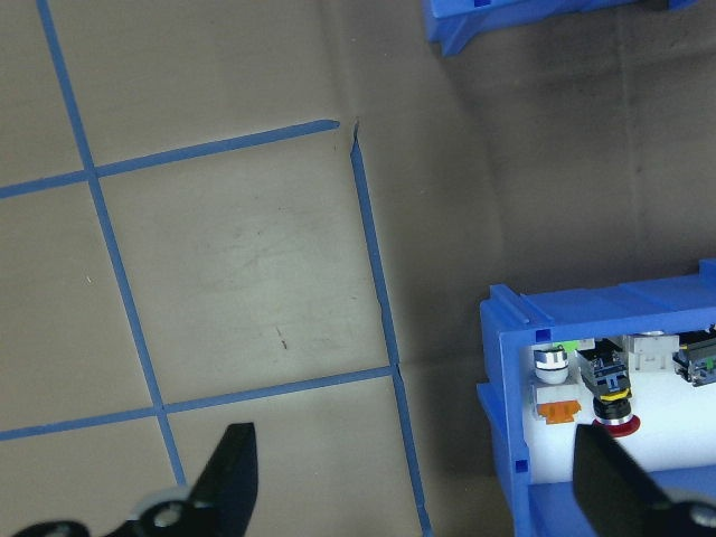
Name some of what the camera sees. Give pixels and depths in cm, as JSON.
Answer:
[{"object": "button box", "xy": [502, 370], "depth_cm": 35.9}]

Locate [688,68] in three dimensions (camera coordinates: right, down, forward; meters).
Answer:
(0.276, -0.170, 0.437)

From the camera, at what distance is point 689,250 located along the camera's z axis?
46.8 centimetres

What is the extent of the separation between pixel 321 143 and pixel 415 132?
84mm

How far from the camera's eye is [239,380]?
20.13 inches

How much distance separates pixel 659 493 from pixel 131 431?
528 millimetres

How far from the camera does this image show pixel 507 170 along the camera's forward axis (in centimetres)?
46.0

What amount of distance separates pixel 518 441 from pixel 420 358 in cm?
14.8

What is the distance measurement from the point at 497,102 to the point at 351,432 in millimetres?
341

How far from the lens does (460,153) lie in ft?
1.505

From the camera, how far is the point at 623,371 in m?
0.428

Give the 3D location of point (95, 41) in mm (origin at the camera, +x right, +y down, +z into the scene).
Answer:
(-233, -198, 450)

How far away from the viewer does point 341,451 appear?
52.3cm

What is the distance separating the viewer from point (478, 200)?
0.467 meters

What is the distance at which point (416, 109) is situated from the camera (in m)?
0.452

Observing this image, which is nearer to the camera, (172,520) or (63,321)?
(172,520)

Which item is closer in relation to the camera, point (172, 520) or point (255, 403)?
point (172, 520)

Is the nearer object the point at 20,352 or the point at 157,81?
the point at 157,81
